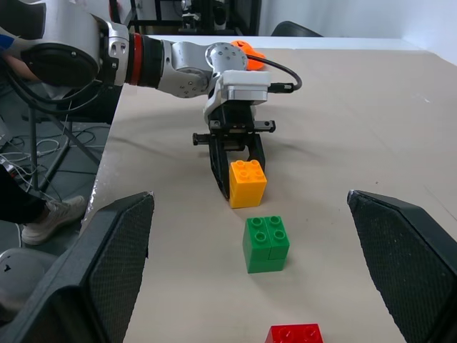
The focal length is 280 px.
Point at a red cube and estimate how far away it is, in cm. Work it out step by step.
Pixel: (298, 332)
Edges: (268, 333), (320, 333)
Span in pixels = 320 - 268 = 52 px
Actual span ≈ 3.1 cm
Distance from the camera = focal length × actual span / span in pixels = 280 × 3.1 / 52 = 16.7 cm
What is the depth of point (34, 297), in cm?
5.1
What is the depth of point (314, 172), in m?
0.346
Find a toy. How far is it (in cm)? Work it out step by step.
Pixel: (265, 239)
Edges: (263, 217), (268, 270)
Span in pixels = √((268 - 263)² + (270 - 217)²) = 53 px
Actual span ≈ 4.6 cm
Distance from the camera = focal length × actual span / span in pixels = 280 × 4.6 / 53 = 24.3 cm
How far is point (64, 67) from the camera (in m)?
0.266
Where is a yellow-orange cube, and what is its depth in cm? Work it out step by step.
Pixel: (248, 180)
Edges: (248, 161), (248, 206)
Span in pixels = 206 - 161 = 45 px
Actual span ≈ 4.7 cm
Distance from the camera = focal length × actual span / span in pixels = 280 × 4.7 / 45 = 29.2 cm
